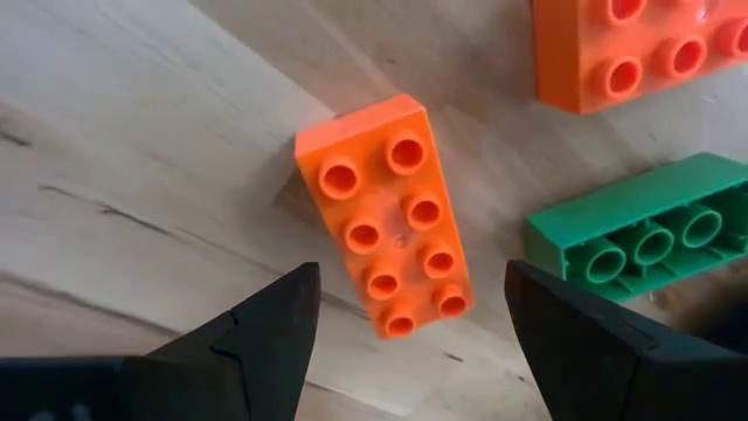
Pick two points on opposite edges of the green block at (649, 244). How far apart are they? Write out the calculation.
Real span ≈ 3.6 cm
Edge pixels: (625, 179), (664, 285)
Apparent span = sqrt((664 - 625)^2 + (285 - 179)^2) = 113 px
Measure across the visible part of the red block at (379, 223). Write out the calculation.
Real span ≈ 3.0 cm
Edge pixels: (334, 240), (449, 198)
Apparent span = sqrt((449 - 334)^2 + (240 - 198)^2) = 122 px
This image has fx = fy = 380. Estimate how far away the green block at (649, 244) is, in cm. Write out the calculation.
Distance = focal length * real span / apparent span = 380 * 3.6 / 113 = 12.1 cm
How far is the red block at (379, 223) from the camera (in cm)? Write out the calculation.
Distance = focal length * real span / apparent span = 380 * 3.0 / 122 = 9.3 cm
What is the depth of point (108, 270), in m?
0.114
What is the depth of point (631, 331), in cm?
6.4
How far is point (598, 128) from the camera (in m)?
0.124
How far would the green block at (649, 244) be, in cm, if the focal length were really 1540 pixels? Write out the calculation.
Distance = focal length * real span / apparent span = 1540 * 3.6 / 113 = 49.1 cm
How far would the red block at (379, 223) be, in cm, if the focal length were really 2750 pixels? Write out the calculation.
Distance = focal length * real span / apparent span = 2750 * 3.0 / 122 = 67.6 cm
